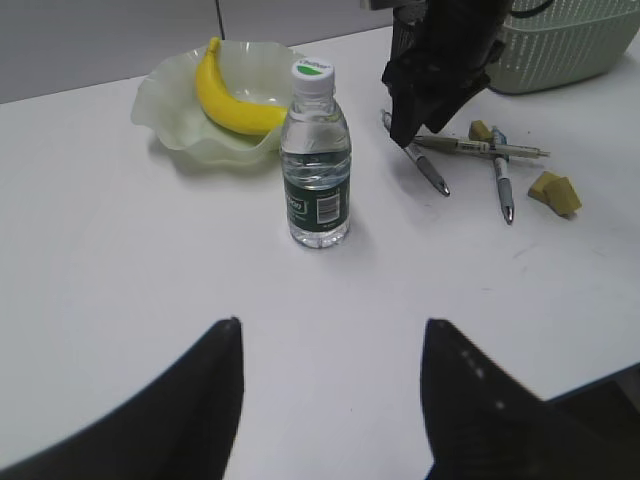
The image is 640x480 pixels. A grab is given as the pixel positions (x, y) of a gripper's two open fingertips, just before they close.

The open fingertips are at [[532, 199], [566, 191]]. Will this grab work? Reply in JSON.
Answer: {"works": true}

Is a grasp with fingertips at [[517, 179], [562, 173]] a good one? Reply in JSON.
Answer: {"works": false, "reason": "slips"}

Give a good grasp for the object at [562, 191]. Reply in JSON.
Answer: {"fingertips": [[530, 206], [581, 195]]}

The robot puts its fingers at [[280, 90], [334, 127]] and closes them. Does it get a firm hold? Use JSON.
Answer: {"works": true}

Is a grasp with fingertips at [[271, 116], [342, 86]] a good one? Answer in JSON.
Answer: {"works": true}

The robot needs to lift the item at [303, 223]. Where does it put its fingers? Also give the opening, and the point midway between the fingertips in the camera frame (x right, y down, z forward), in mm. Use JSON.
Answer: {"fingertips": [[276, 112], [351, 108]], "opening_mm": 55, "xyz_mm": [-5, -82, 364]}

